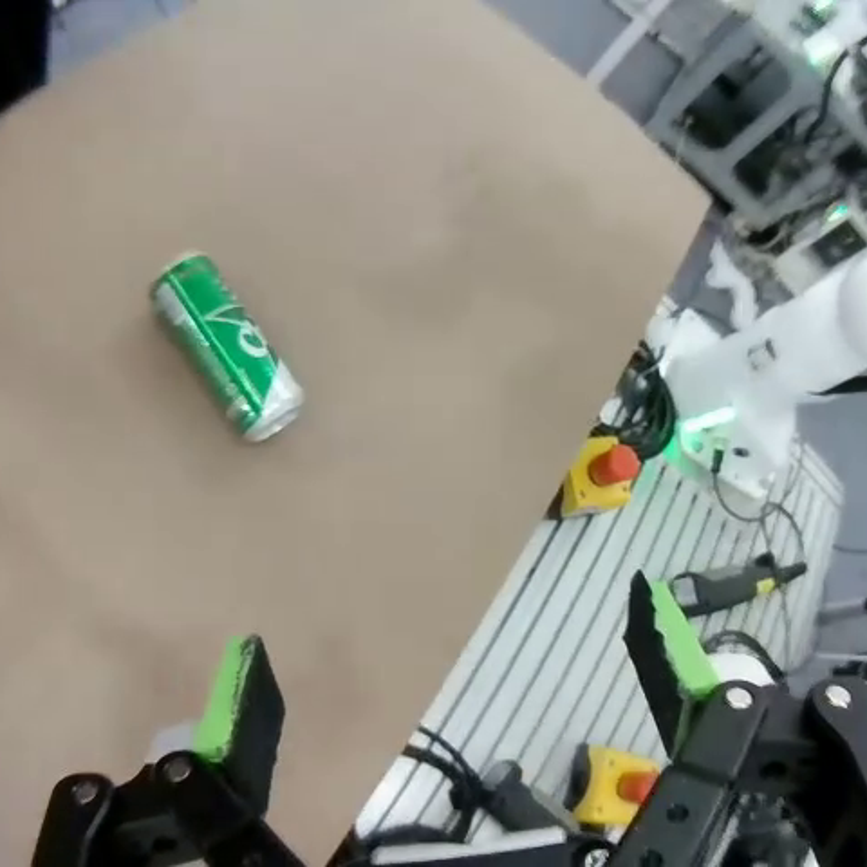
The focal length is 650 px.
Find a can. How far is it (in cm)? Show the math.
Pixel: (226, 345)
Edge pixels: (195, 368), (256, 326)
Size in pixels = √((256 − 195)² + (368 − 326)²) = 74 px
True size ≈ 5.2 cm
Distance = focal length × true size ÷ size in pixels = 650 × 5.2 ÷ 74 = 45.7 cm
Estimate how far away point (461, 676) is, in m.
0.613
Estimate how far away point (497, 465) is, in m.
0.534
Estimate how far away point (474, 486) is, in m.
0.521
